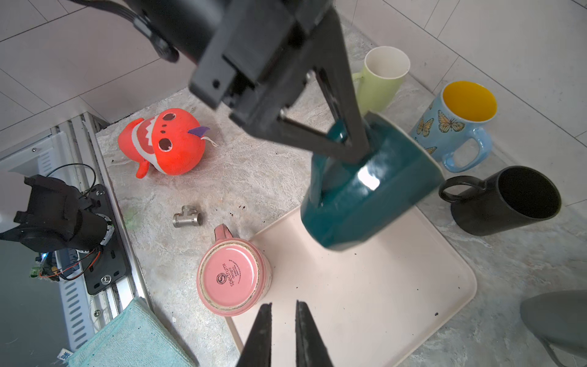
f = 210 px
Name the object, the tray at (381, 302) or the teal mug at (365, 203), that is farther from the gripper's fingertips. the tray
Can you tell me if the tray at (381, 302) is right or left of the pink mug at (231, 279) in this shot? right
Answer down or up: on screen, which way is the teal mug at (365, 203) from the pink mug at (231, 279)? up
